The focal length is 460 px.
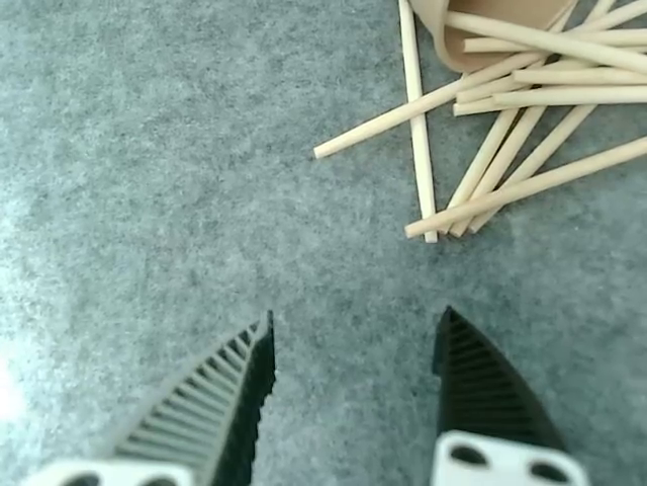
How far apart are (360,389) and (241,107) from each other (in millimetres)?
104

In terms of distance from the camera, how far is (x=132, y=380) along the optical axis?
5.75 inches

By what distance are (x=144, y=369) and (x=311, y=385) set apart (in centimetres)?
5.4

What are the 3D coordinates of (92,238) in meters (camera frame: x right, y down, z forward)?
(-0.077, 0.000, 0.160)

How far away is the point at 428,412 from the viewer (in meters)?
0.13

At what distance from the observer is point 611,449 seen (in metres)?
0.12

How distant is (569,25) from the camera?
0.506 feet

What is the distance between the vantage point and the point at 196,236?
0.507ft

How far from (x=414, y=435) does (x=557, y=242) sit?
0.231 ft

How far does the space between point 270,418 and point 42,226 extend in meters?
0.10

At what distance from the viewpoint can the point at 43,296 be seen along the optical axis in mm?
157

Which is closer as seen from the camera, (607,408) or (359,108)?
(607,408)

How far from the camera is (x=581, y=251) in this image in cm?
13.6

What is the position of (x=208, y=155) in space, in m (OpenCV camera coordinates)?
(-0.037, -0.029, 0.162)

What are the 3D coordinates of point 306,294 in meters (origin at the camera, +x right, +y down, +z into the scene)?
(-0.003, 0.017, 0.145)

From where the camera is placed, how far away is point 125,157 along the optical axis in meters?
0.17

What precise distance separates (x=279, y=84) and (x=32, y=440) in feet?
0.47

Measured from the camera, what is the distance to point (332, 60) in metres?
0.17

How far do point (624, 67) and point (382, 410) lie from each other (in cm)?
13.0
